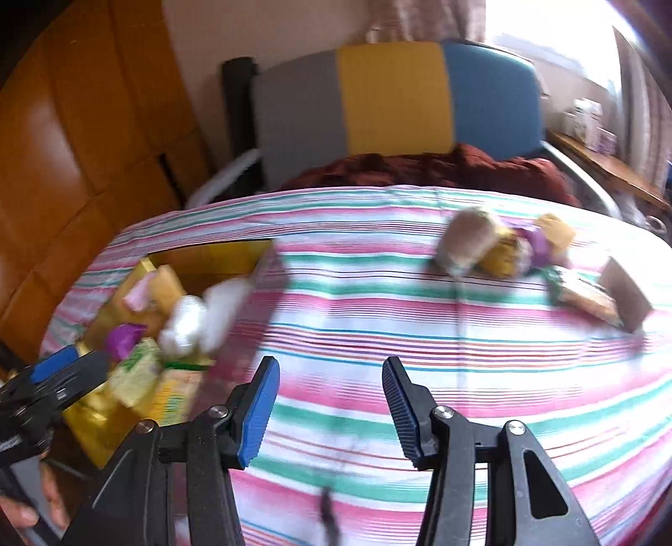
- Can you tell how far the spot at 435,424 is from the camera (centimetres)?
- roughly 7.0 cm
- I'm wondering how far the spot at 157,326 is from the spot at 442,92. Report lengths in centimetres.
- roughly 99.7 cm
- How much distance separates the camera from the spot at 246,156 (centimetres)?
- roughly 87.7 cm
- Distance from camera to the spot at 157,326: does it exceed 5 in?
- yes
